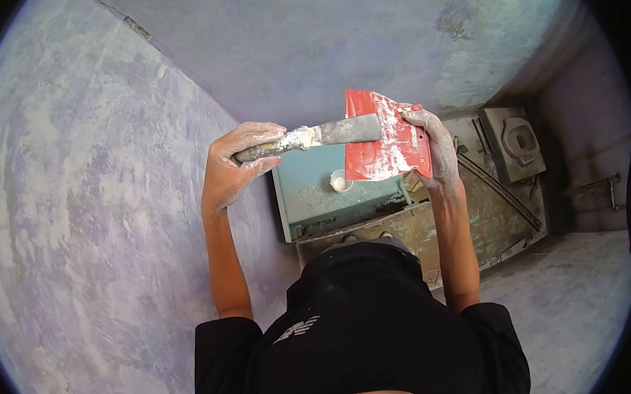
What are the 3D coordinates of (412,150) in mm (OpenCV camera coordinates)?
(117, -56, 248)

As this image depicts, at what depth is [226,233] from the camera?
1.069 feet

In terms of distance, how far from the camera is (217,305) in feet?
1.168

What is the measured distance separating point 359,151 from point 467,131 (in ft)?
5.599

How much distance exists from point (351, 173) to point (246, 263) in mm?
648

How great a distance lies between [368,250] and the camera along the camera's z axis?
1.721 feet

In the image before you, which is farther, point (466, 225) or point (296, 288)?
point (296, 288)

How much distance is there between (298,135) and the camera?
10.46 inches

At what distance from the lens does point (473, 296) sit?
0.299 meters

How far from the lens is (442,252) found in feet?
1.104

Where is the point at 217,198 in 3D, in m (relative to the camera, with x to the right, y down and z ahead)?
(-0.128, 0.002, 0.274)

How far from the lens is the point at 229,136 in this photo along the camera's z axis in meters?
0.263

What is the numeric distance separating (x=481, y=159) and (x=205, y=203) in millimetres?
1864

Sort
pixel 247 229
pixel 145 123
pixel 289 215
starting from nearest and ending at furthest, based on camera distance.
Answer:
pixel 145 123
pixel 247 229
pixel 289 215

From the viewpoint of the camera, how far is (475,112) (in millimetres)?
1316

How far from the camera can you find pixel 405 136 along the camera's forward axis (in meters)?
0.253

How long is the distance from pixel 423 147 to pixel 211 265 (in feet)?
1.201

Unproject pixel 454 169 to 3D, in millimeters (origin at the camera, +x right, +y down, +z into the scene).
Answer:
(181, -36, 248)

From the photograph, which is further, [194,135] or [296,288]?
[194,135]

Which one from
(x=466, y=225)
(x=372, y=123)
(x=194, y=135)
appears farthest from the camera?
(x=194, y=135)

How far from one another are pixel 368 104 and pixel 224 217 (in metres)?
0.258

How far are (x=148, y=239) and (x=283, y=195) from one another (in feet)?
2.254

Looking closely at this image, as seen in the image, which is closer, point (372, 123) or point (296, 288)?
point (372, 123)
